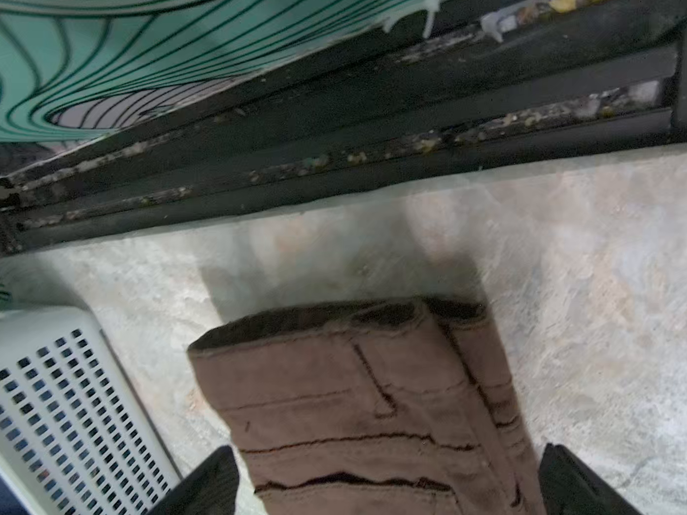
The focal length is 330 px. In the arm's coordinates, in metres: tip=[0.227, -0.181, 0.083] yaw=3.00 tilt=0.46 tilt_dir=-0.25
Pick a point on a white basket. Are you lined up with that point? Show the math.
White basket: at (55, 393)
Spot straight below the gripper: (427, 378)
Gap right in the picture ≈ -0.323 m
Gap up in the picture ≈ -0.118 m
Picture right, in the arm's axes = (cos(yaw), sin(yaw)) = (cos(3.00), sin(3.00)) = (-0.990, 0.141)
Picture up, in the arm's axes = (-sin(yaw), cos(yaw)) = (-0.141, -0.990)
Move = gap right · picture right + gap up · picture up = -0.323 · (-0.990, 0.141) + (-0.118) · (-0.141, -0.990) = (0.336, 0.071) m
New position = tip + move = (0.227, -0.181) + (0.336, 0.071) = (0.563, -0.110) m
Length of the move = √(0.336² + 0.071²) = 0.343 m
Lined up (within 0.02 m)? 0.343 ≥ 0.02, so no
